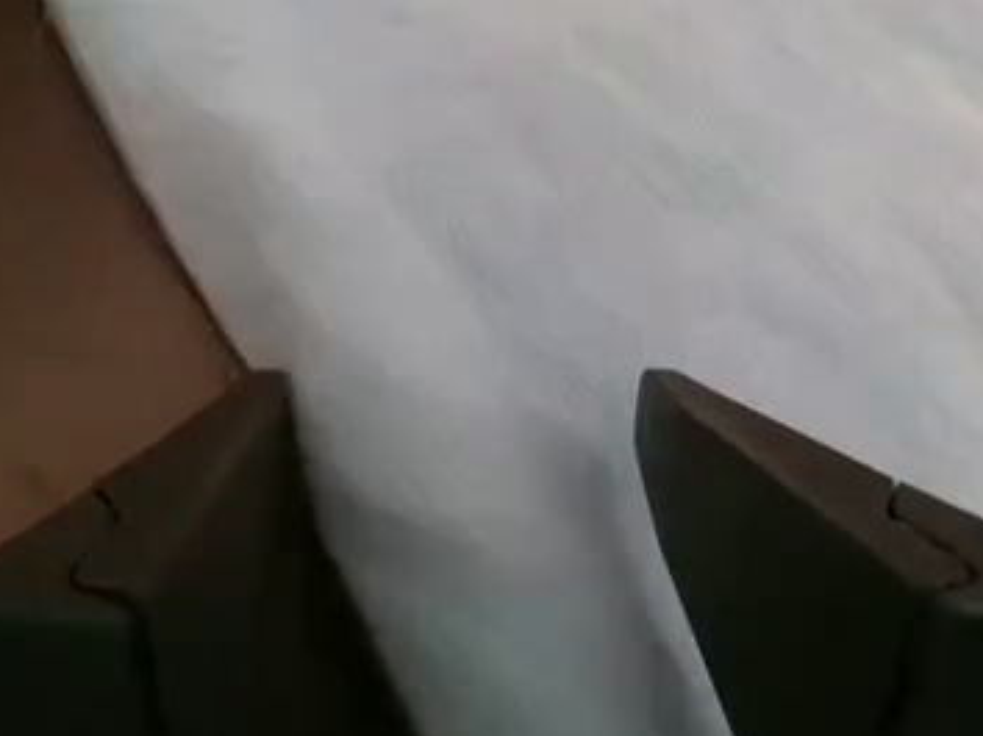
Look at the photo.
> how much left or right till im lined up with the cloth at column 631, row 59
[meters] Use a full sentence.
With respect to the gripper tips, the lateral displacement of the cloth at column 631, row 59 is 0.028 m to the right.
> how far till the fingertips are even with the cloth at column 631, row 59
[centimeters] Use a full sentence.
To be level with the cloth at column 631, row 59, the gripper must still advance 4.7 cm.
